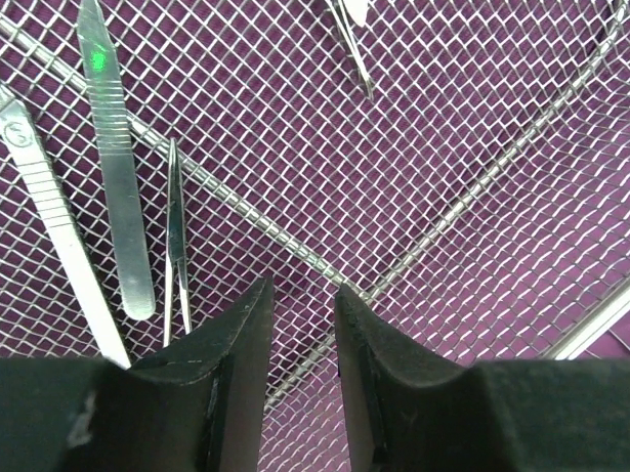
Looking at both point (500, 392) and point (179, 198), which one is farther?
point (179, 198)

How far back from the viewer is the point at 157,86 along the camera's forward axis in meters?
0.12

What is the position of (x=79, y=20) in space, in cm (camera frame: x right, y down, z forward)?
(-6.6, -6.1, 11.1)

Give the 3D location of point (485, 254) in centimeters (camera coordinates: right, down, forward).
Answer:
(7.6, 0.8, 18.1)

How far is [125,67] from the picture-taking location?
11.9cm

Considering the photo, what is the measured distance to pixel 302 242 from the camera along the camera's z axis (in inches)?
6.24

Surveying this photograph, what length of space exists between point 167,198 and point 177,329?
56mm

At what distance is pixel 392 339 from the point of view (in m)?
0.09

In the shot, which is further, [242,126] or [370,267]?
[370,267]

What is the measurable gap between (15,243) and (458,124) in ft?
0.54

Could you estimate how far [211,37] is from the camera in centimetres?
12.2

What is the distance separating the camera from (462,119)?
0.15m

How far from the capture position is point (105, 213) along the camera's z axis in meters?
0.14

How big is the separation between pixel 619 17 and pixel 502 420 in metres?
0.19

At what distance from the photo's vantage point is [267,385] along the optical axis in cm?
18.2

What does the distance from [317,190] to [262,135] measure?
0.094 feet

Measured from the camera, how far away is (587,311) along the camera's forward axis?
4.84 inches

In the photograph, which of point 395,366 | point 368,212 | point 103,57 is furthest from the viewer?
point 368,212

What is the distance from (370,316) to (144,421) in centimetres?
7.3

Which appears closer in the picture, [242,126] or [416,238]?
[242,126]

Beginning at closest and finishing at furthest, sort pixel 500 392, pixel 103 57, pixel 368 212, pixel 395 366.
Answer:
pixel 500 392 → pixel 395 366 → pixel 103 57 → pixel 368 212

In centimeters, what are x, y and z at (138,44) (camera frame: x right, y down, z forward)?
(-5.2, -5.7, 11.8)

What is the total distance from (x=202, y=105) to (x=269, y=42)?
29 millimetres
